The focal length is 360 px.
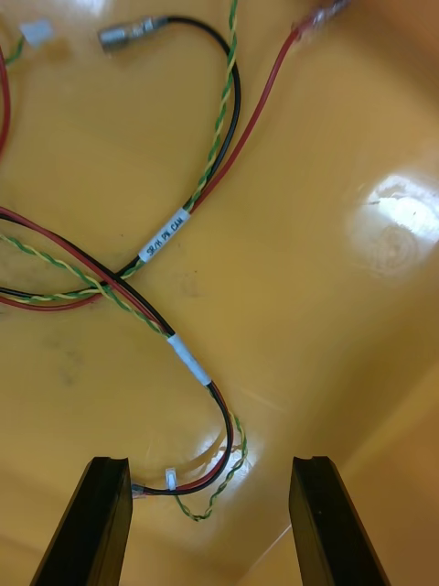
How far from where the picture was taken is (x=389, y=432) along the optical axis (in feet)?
0.50

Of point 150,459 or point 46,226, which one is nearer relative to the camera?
point 46,226

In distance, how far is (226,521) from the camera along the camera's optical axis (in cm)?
17.4

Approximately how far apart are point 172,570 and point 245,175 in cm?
19.6

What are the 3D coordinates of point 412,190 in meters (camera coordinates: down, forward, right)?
(-0.036, 0.127, 0.071)

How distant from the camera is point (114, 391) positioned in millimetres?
151

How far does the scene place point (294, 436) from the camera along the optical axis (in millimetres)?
159

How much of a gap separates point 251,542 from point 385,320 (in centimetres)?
12.9

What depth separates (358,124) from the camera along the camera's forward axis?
120mm

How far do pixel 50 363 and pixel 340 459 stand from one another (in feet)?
0.44

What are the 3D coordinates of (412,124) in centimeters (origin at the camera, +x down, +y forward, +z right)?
(-5.6, 12.0, 6.8)

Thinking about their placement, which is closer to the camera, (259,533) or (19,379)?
(19,379)

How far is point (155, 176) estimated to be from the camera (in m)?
0.12

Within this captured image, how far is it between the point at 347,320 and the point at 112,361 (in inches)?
3.75

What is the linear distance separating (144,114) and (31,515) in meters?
0.18

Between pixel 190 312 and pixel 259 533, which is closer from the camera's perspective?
pixel 190 312

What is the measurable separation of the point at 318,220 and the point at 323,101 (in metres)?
0.04

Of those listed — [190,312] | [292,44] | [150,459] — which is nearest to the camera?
[292,44]

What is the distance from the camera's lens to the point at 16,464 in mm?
162

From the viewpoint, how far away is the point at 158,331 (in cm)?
13.6

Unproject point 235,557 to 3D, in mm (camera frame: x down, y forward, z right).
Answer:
(135, 182, 12)

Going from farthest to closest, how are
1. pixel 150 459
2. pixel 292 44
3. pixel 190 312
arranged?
pixel 150 459, pixel 190 312, pixel 292 44

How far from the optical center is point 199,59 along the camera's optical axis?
113 mm
